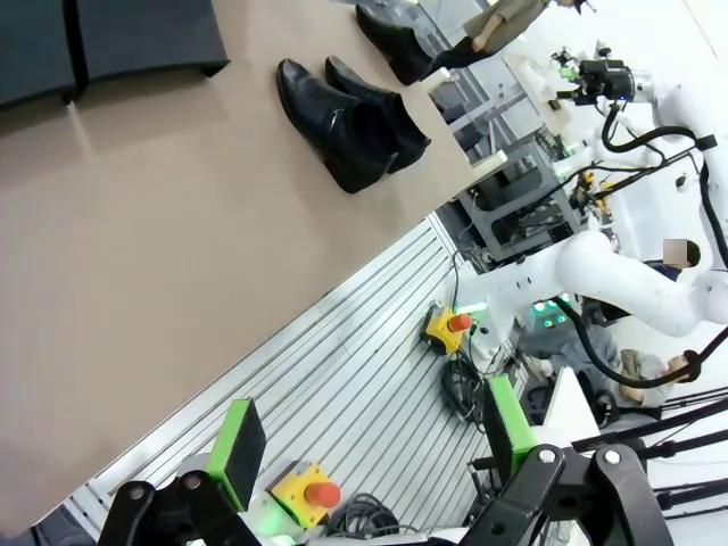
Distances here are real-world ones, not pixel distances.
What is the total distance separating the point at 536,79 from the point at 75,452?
288.0cm

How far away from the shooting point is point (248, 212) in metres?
0.529

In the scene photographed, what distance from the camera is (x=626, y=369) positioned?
2529 mm

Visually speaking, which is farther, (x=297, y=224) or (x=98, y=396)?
(x=297, y=224)

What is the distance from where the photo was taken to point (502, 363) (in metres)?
1.084

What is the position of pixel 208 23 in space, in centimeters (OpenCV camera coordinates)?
(-22.4, -36.3, 47.6)

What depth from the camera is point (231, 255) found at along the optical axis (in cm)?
49.1

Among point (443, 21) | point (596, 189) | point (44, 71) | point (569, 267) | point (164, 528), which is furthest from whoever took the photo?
point (443, 21)

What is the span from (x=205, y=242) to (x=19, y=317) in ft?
0.782

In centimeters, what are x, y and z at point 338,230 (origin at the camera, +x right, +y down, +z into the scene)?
(-4.4, -7.7, 63.6)

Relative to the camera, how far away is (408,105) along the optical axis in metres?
0.943

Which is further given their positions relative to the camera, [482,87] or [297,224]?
[482,87]

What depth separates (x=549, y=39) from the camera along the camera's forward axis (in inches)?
119.20

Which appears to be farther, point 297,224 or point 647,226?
point 647,226

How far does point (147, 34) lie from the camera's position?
15.77 inches

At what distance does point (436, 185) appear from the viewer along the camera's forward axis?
0.894 m

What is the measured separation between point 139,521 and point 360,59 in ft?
3.176

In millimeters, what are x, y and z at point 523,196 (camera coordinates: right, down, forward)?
(1051, -560, 2597)

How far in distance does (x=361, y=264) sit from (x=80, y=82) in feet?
1.574

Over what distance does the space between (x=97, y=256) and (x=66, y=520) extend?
0.334m

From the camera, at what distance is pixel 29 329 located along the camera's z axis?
29.9 centimetres

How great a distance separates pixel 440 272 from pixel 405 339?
0.245 meters

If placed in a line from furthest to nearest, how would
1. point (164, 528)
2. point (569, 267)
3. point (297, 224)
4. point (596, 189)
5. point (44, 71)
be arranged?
point (596, 189) > point (569, 267) > point (297, 224) > point (44, 71) > point (164, 528)
